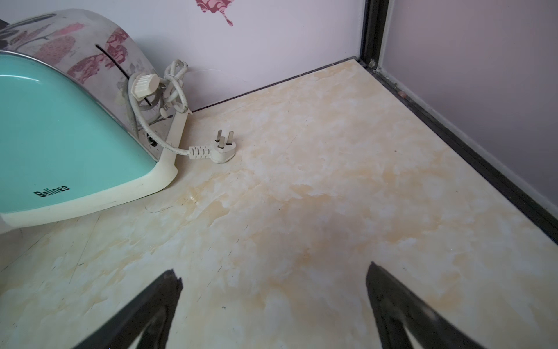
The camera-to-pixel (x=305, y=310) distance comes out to 16.7 cm.
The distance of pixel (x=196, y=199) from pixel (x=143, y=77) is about 16.6 cm.
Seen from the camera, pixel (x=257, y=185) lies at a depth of 26.1 cm.
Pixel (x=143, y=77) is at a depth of 25.8 cm.
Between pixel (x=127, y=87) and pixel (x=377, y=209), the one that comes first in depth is pixel (x=377, y=209).
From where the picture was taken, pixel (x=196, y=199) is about 27.0 cm away.
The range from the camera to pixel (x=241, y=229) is 22.8 cm.
